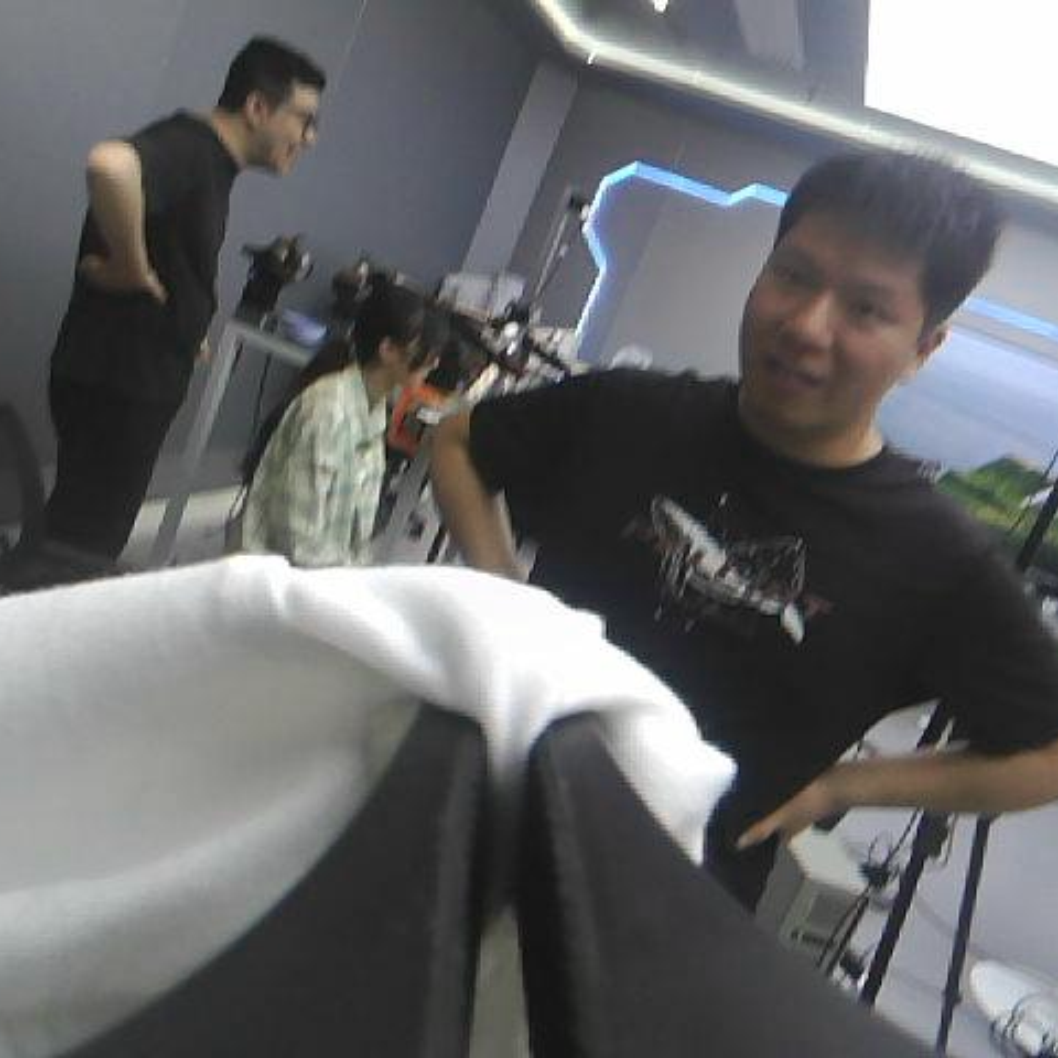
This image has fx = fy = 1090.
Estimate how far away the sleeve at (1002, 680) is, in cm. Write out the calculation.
True span ≈ 13.9 cm
Edge pixels: (950, 596), (1042, 743)
Span in pixels = √((1042 − 950)² + (743 − 596)²) = 173 px
Depth = focal length × true span ÷ span in pixels = 1090 × 13.9 ÷ 173 = 87.6 cm
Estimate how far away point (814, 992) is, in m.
0.066
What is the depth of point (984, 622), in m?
0.907
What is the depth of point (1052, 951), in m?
3.008
